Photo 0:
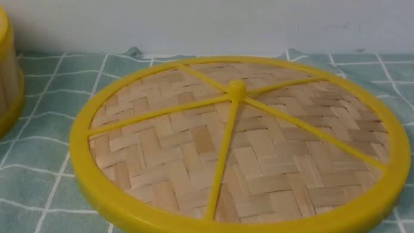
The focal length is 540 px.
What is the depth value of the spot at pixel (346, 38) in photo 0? The spot at pixel (346, 38) in photo 0 lies at roughly 57.9 centimetres from the camera.
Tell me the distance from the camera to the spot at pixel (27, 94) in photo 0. The depth at the spot at pixel (27, 94) in photo 0 is 51.0 centimetres.
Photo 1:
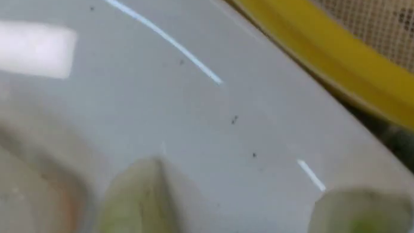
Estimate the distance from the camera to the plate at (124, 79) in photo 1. From the lens, the plate at (124, 79) in photo 1 is about 16.4 centimetres away.
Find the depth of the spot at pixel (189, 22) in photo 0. The distance from the camera to the spot at pixel (189, 22) in photo 0 is 57.0 centimetres.
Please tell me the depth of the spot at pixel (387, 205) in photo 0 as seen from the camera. Looking through the camera, the spot at pixel (387, 205) in photo 0 is about 35.7 centimetres away.
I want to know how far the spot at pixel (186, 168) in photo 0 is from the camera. The range from the camera to the spot at pixel (186, 168) in photo 0 is 36.6 centimetres.
